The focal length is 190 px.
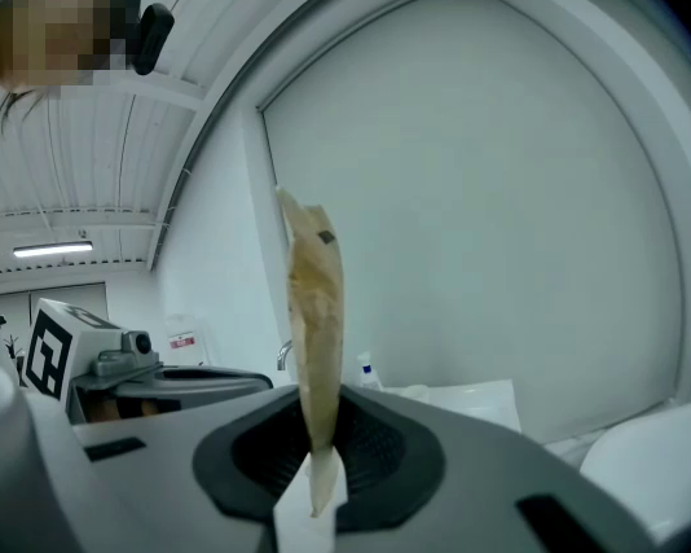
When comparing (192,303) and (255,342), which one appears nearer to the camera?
(255,342)

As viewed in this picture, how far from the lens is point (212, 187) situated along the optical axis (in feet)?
3.519

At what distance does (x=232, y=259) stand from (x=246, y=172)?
17.50 inches

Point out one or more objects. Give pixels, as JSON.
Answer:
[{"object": "packet", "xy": [313, 338]}]

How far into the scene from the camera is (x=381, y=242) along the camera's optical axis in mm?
672

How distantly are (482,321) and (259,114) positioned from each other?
1.602 metres

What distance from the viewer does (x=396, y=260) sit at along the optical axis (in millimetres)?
643

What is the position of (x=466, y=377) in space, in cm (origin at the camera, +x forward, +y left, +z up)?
(52.0, -38.7, -31.2)

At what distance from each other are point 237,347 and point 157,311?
304.2 centimetres

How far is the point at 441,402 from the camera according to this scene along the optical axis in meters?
0.390

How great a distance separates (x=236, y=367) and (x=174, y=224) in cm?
180.5

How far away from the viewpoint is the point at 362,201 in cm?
70.2

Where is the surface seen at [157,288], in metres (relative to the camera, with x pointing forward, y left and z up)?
(2.610, 3.309, -0.149)

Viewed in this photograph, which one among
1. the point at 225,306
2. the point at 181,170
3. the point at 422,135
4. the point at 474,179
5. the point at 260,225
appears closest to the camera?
the point at 474,179

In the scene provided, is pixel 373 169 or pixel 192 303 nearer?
pixel 373 169

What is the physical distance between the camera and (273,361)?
78.0 centimetres

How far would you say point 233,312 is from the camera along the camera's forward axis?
952 mm

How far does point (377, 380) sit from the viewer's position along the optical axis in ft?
1.511
